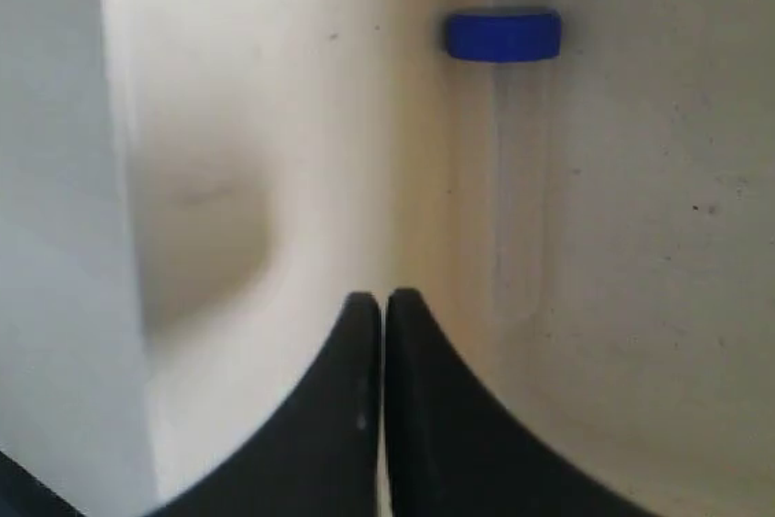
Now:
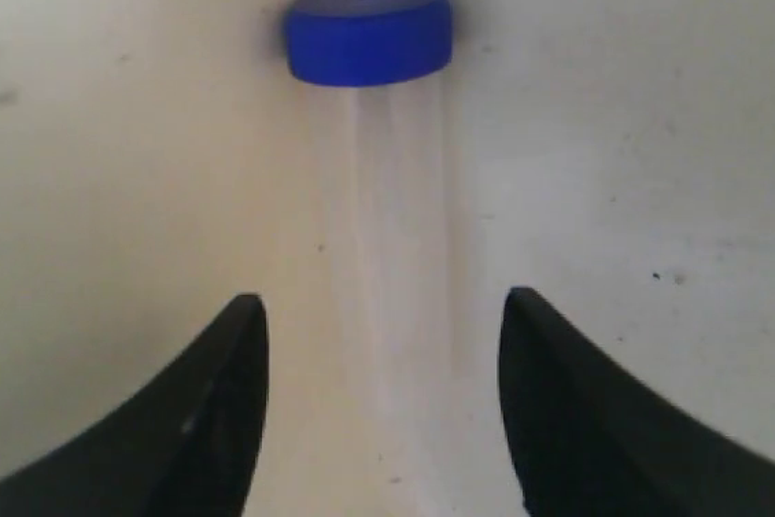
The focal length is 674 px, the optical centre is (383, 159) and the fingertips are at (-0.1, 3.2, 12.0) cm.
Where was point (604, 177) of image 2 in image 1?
[660, 135]
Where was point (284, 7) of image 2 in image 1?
[447, 14]
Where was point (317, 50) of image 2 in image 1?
[478, 38]
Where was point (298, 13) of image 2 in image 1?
[459, 16]
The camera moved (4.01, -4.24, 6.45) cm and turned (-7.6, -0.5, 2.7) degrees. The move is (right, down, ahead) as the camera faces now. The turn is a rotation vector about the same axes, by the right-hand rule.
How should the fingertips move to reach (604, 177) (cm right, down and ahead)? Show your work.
Match in image 1: (660, 135)
Lens distortion: small
Corrected for the turn = (660, 135) rotated by (7.6, 0.5, -2.7) degrees = (668, 31)
Parallax in y = 31 − 177 = -146 px
Pixels from centre = 31 − 159 = -128 px
Depth = (focal length × move down − pixels from centre × move ahead) ÷ parallax = (674 × (-4.24) − (-128) × 6.45) ÷ (-146) = (-2857.76 − (-825.6)) ÷ (-146) = -2032.16 ÷ (-146) = 13.9 cm
Right of the camera = (x − centre x) × depth ÷ focal length = (604 − 383) × 13.9 ÷ 674 = 4.6 cm
Down from the camera = (y − centre y) × depth ÷ focal length = (177 − 159) × 13.9 ÷ 674 = 0.4 cm
From the fingertips = (right, down, depth) − fingertips = (4.6, 0.4, 13.9) − (-0.1, 3.2, 12.0) = (4.7, -2.8, 1.9) cm
Is that point where the fingertips would close? no
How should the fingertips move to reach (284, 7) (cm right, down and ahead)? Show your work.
Match in image 1: (447, 14)
Lens distortion: small
Corrected for the turn = (447, 14) rotated by (7.6, 0.5, -2.7) degrees = (446, -86)
Parallax in x = 446 − 284 = 162 px
Pixels from centre = 446 − 383 = 63 px
Depth = (focal length × move right − pixels from centre × move ahead) ÷ parallax = (674 × 4.01 − 63 × 6.45) ÷ 162 = (2702.74 − 406.35) ÷ 162 = 2296.39 ÷ 162 = 14.2 cm
Right of the camera = (x − centre x) × depth ÷ focal length = (284 − 383) × 14.2 ÷ 674 = -2.1 cm
Down from the camera = (y − centre y) × depth ÷ focal length = (7 − 159) × 14.2 ÷ 674 = -3.2 cm
From the fingertips = (right, down, depth) − fingertips = (-2.1, -3.2, 14.2) − (-0.1, 3.2, 12.0) = (-2.0, -6.4, 2.2) cm
Is that point where the fingertips would close? no
